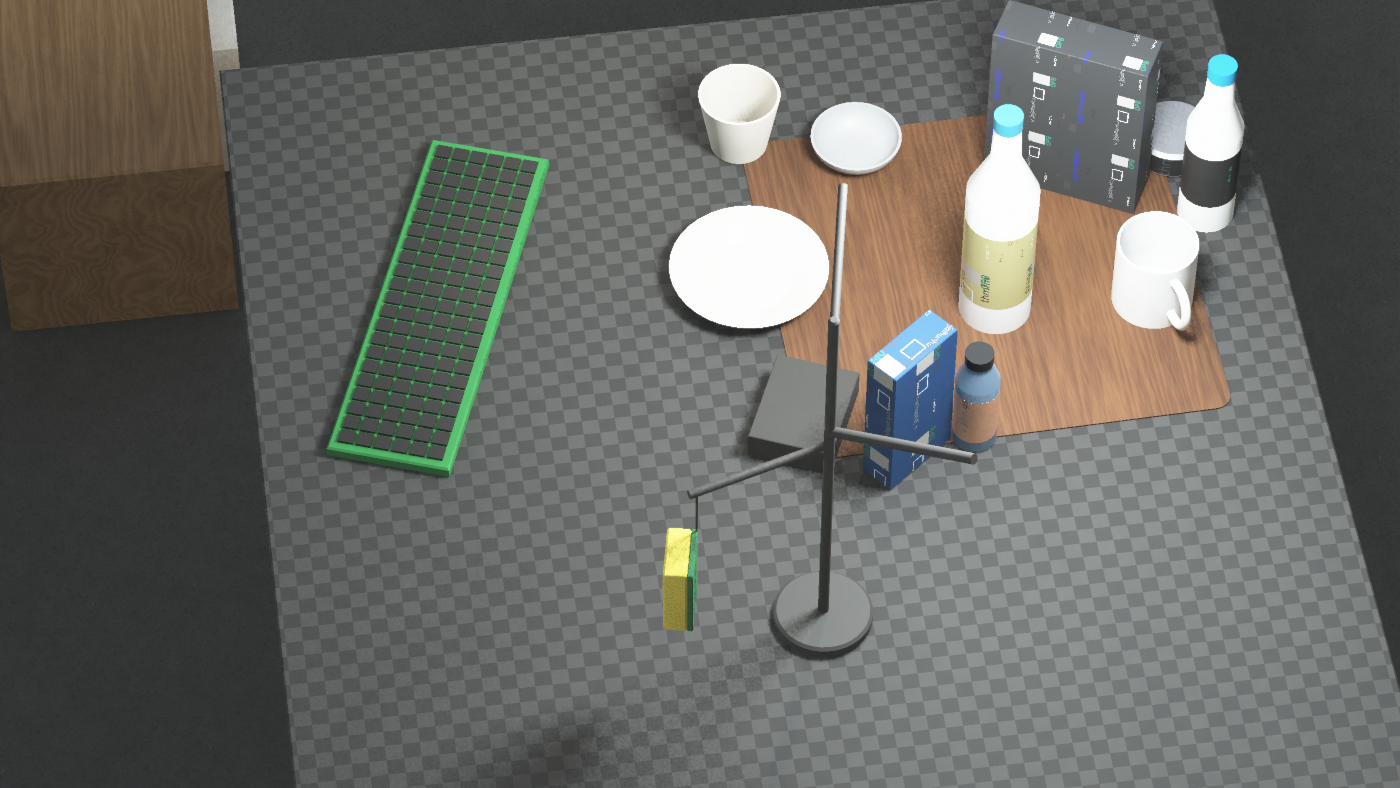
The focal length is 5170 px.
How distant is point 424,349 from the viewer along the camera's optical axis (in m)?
5.38

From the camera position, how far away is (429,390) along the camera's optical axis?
5350 mm

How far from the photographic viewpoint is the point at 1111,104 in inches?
212.61

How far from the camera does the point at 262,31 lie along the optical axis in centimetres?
689.6

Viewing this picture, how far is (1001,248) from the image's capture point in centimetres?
530.7

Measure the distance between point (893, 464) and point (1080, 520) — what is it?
199 millimetres

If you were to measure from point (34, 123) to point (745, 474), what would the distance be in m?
1.76

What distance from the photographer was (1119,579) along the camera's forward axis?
521.8 cm

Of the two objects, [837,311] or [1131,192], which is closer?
[837,311]

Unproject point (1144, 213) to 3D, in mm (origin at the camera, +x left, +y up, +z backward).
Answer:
(-465, 189, -5403)

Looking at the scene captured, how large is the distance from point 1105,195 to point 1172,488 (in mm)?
383

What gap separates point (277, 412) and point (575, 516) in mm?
338

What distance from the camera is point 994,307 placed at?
538.2 cm

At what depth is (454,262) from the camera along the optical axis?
545.5 cm

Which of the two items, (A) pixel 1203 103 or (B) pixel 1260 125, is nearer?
(A) pixel 1203 103

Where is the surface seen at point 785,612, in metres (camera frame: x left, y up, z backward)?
(-0.086, -0.219, -5.174)
